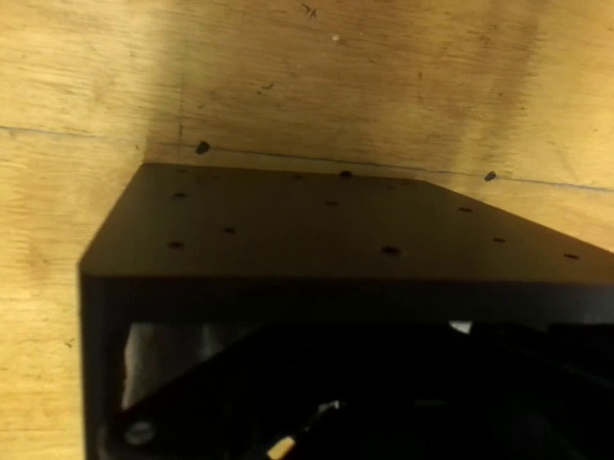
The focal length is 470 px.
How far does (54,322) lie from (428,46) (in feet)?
0.71

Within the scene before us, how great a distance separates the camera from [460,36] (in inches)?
8.73

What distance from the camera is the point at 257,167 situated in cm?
21.9

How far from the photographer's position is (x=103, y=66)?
0.625 ft

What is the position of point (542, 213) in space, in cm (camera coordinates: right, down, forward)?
(12.6, -0.9, 26.1)

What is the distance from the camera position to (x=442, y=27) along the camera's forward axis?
0.718ft

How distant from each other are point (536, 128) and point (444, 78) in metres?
0.06

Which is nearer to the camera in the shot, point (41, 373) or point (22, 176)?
point (22, 176)

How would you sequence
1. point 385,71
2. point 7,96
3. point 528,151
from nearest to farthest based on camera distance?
point 7,96
point 385,71
point 528,151

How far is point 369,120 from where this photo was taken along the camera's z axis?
22.3 centimetres

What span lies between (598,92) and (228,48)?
0.613ft

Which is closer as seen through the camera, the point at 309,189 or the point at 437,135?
the point at 309,189

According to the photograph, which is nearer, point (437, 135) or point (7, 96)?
point (7, 96)

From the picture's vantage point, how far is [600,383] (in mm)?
103

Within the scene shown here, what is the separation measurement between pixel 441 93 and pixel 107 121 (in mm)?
153

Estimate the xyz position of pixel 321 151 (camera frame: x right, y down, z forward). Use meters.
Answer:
(0.007, -0.037, 0.222)

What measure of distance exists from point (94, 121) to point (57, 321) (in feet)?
0.32

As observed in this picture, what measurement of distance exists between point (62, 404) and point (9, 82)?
0.15 m

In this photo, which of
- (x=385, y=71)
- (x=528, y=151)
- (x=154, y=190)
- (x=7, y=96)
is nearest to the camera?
(x=154, y=190)

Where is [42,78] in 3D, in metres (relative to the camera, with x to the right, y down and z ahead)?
(-0.108, -0.062, 0.186)

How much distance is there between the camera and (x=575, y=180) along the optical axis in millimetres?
259

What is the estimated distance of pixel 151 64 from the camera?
0.20 metres

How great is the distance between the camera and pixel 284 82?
209mm
